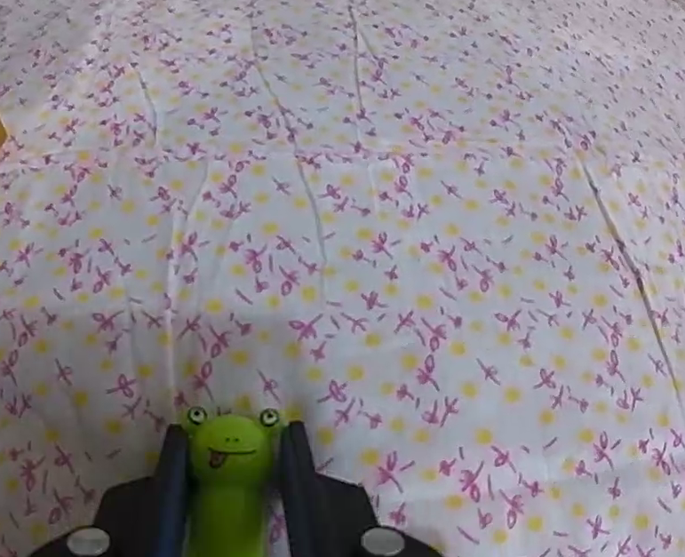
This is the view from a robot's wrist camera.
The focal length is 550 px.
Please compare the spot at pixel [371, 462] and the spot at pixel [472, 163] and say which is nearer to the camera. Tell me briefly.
I'd say the spot at pixel [371, 462].

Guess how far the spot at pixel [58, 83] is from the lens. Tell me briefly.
About 8.0 inches.

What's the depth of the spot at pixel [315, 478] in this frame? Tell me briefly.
The camera is 3.9 inches from the spot at pixel [315, 478].

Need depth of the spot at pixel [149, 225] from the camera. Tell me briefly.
Around 6.3 inches.

